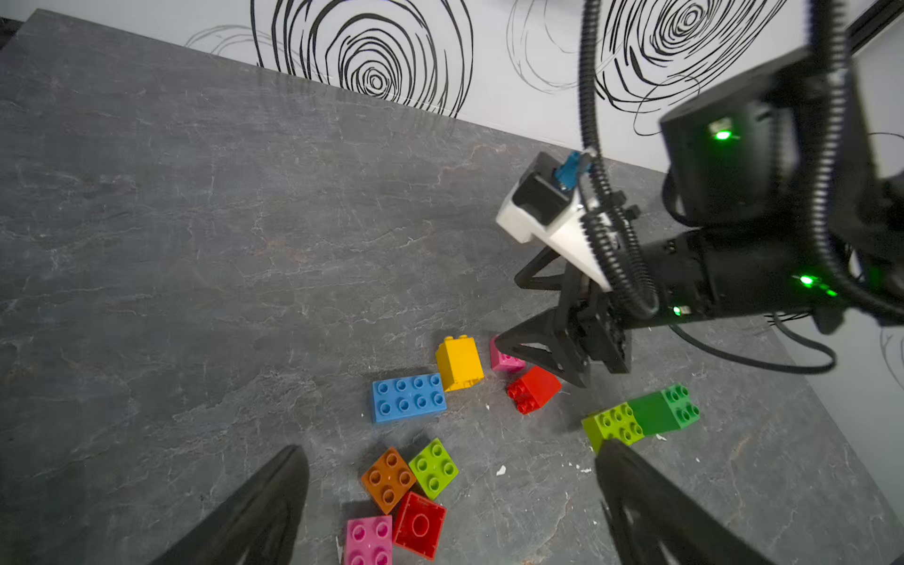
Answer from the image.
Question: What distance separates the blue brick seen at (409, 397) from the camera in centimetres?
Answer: 27.9

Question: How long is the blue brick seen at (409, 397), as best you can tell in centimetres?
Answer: 6.1

